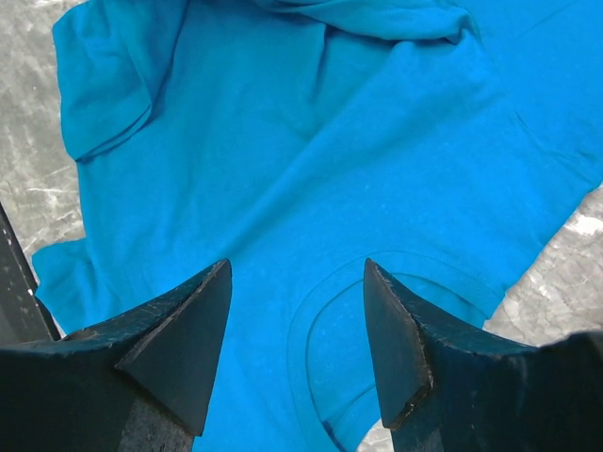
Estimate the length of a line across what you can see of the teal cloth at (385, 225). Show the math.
Actual size ≈ 39.2 cm
Opposite edges: (84, 225), (561, 225)
Size in the image = 561 - 84 = 477 px
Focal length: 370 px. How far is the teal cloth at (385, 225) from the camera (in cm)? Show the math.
Distance = focal length × actual size / size in the image = 370 × 39.2 / 477 = 30.4 cm
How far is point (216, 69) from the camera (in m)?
0.321
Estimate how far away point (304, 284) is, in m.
0.302
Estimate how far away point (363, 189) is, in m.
0.297
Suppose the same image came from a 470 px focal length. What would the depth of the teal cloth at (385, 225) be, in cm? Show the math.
Distance = focal length × actual size / size in the image = 470 × 39.2 / 477 = 38.6 cm
